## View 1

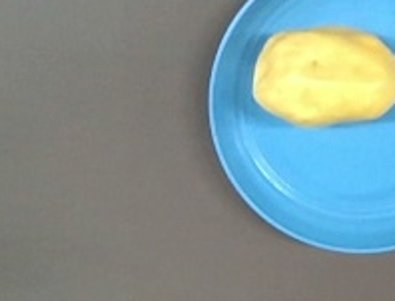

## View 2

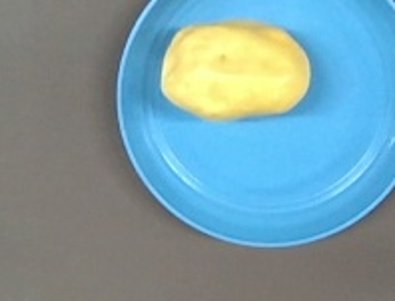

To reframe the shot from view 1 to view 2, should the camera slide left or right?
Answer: right
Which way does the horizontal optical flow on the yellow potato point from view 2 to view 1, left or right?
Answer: right
